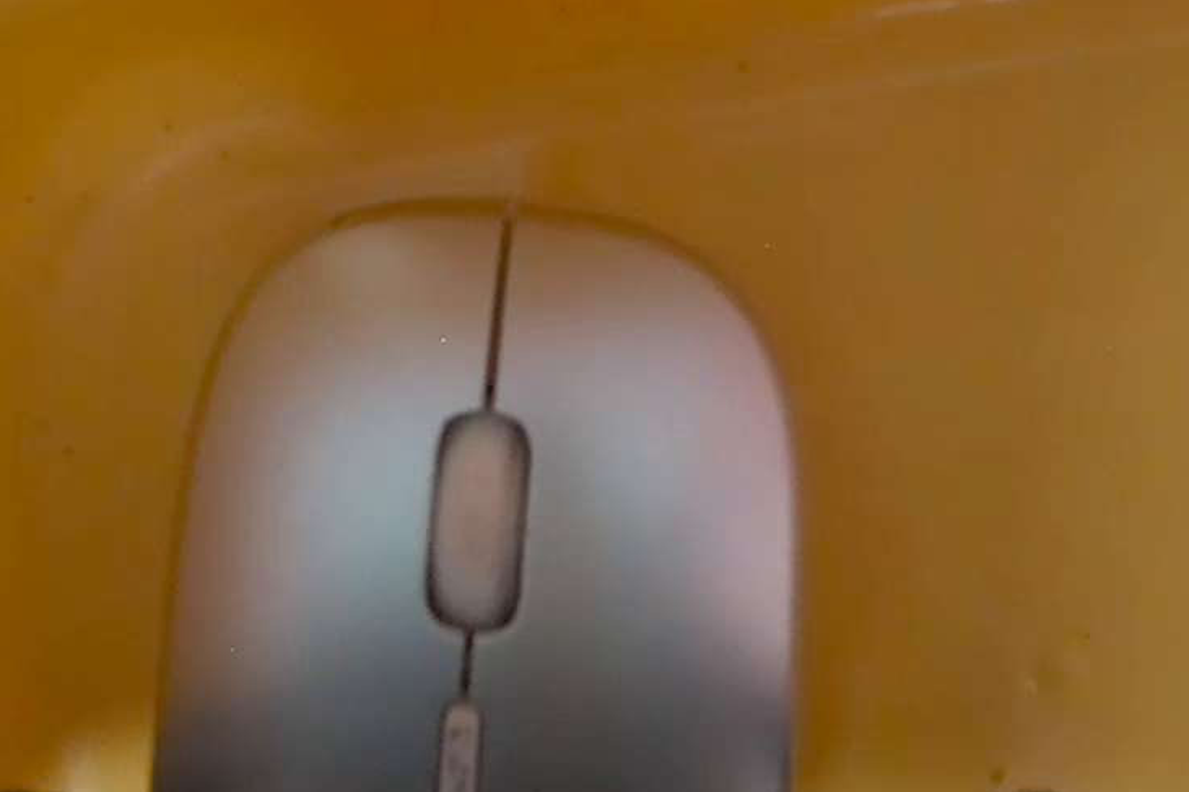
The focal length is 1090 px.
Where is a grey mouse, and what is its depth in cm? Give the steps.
Position in the image: (470, 766)
Edge pixels: (161, 713), (791, 713)
Size in pixels = 791 - 161 = 630 px
True size: about 5.5 cm
Distance from the camera = focal length * true size / size in pixels = 1090 * 5.5 / 630 = 9.5 cm
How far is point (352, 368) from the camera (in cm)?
9.5
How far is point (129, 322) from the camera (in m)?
0.116
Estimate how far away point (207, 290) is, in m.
0.115
